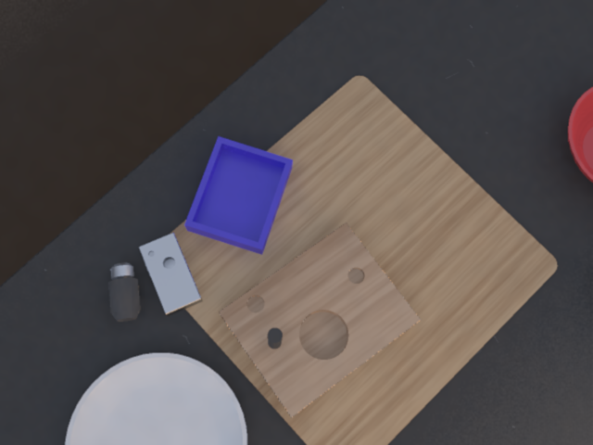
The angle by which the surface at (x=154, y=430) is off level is 0°.
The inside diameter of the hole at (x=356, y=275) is 0.014 m.
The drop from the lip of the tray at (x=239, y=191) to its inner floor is 0.014 m.
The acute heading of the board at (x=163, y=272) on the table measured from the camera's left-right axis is 66°.
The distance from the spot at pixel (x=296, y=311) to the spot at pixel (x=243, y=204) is 0.105 m.
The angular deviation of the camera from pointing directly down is 16°.
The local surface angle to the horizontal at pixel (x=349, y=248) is 0°.
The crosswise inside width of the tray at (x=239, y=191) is 0.058 m.
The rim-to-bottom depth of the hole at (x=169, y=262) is 0.008 m.
